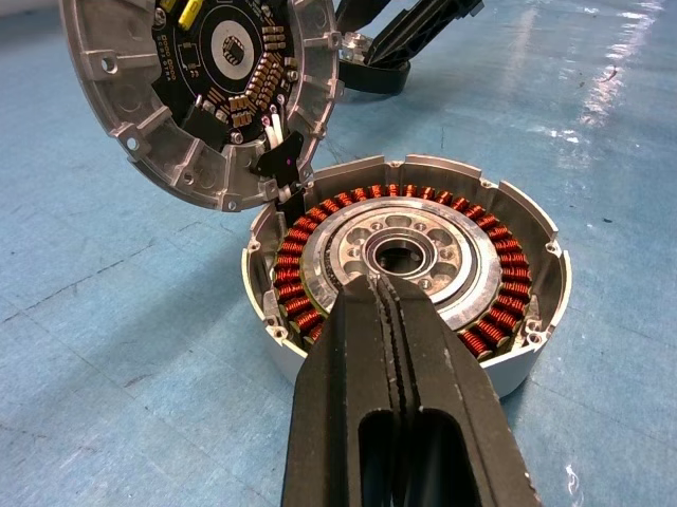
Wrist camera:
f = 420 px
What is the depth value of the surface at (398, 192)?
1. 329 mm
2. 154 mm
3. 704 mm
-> 2. 154 mm
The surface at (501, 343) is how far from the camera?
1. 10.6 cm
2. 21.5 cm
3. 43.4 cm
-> 1. 10.6 cm
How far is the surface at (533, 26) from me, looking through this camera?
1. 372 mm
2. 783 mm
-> 1. 372 mm
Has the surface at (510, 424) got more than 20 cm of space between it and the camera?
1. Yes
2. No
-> 2. No
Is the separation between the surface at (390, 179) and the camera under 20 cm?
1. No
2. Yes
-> 2. Yes
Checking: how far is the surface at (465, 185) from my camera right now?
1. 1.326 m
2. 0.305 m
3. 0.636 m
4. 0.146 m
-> 4. 0.146 m
